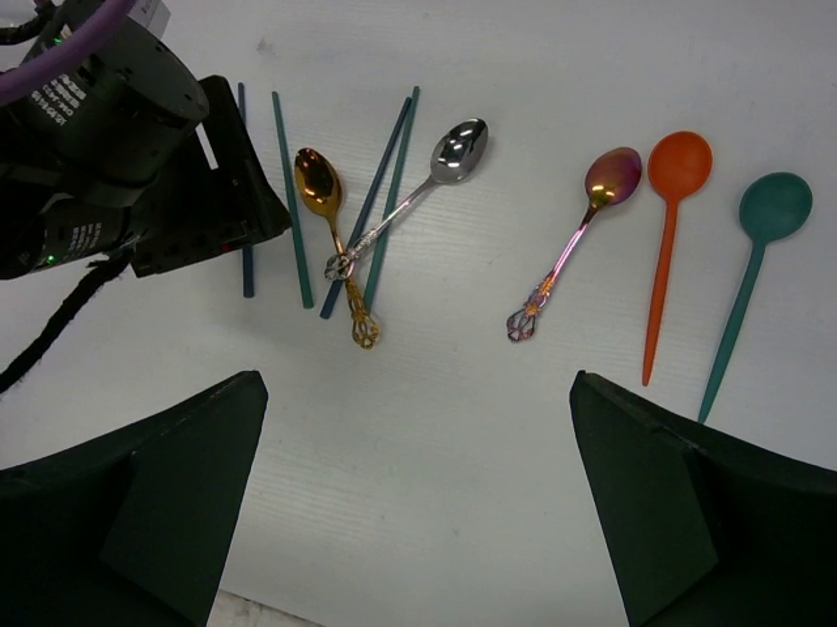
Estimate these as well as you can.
the iridescent purple spoon at <615, 175> forward distance from tips along the approach axis: 8.8 inches
the orange spoon at <682, 157> separation from fingertips: 11.7 inches
the teal spoon at <777, 201> distance from lens: 13.2 inches
the teal spoon at <777, 201> left/right of gripper: right
lateral correction for the iridescent purple spoon at <615, 175>: right
fingertip-to-silver spoon at <458, 153> lateral offset: right by 1.2 inches
forward end effector travel left to the silver spoon at <458, 153>: 9.9 inches
